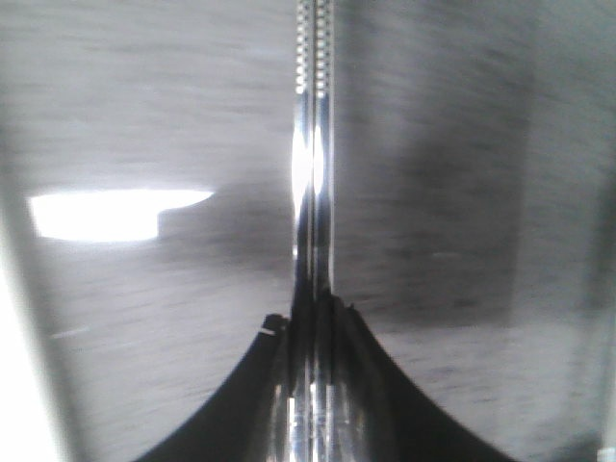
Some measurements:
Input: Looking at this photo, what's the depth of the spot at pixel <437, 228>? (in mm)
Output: 139
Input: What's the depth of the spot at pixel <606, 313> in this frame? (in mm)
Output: 147
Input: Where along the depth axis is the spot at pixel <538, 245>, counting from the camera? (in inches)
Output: 5.5
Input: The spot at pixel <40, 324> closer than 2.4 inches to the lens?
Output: Nope
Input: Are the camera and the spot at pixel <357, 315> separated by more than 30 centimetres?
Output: Nope
